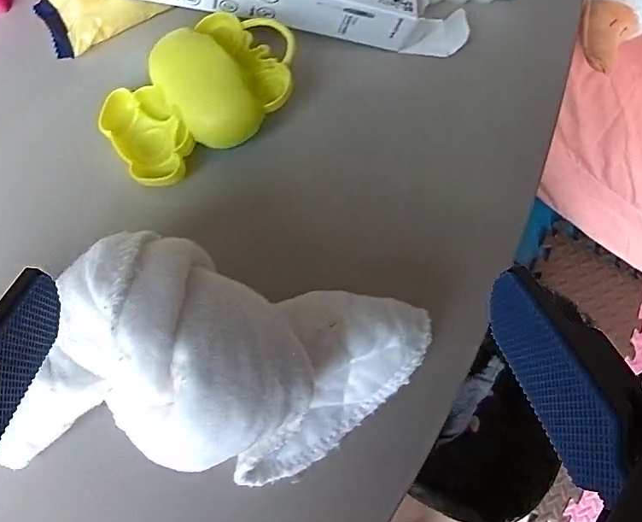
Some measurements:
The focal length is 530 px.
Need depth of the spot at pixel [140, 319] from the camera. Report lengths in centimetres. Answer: 11.6 centimetres
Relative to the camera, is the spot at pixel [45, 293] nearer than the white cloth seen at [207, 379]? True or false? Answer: true
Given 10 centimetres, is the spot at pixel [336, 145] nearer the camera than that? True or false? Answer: false
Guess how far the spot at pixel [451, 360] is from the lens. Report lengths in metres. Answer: 0.185 metres
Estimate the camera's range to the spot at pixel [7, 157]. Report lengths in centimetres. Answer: 18.5 centimetres
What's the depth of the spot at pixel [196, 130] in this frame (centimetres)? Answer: 17.9 centimetres
